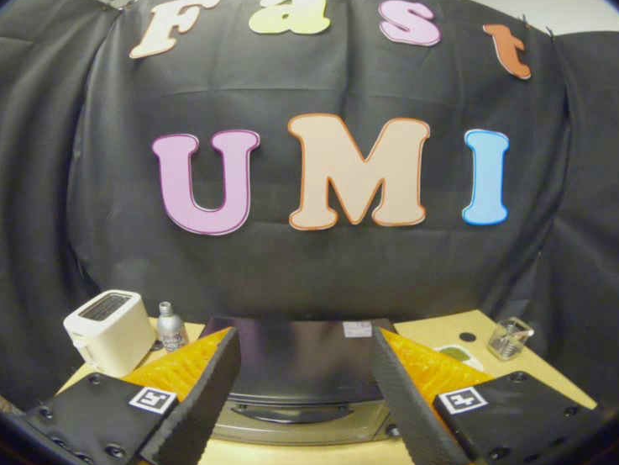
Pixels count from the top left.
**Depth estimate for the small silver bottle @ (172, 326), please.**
48.8 cm

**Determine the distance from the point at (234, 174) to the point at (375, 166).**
34.9 cm

